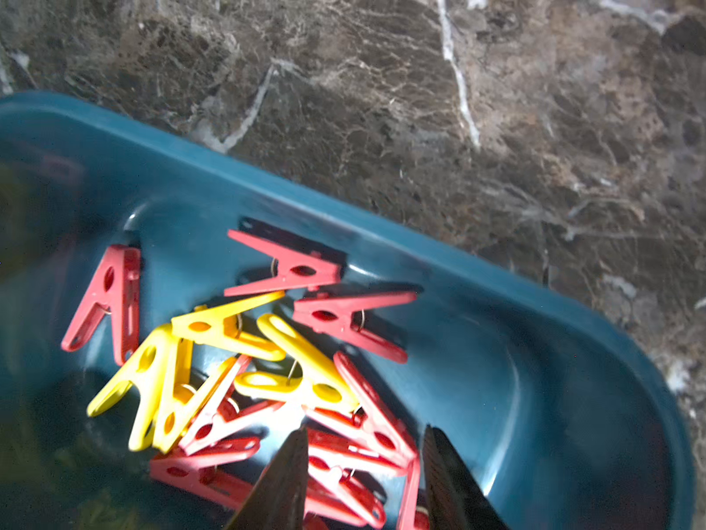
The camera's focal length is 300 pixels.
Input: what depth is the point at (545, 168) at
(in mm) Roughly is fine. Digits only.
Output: 135
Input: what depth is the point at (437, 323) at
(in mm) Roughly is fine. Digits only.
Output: 139
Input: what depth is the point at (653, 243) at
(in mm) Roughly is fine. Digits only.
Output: 129
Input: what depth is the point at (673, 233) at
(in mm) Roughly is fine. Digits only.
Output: 128
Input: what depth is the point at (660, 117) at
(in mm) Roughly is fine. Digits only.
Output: 128
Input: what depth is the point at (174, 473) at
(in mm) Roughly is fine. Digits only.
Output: 148
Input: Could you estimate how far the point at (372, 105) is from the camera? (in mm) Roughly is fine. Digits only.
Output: 144
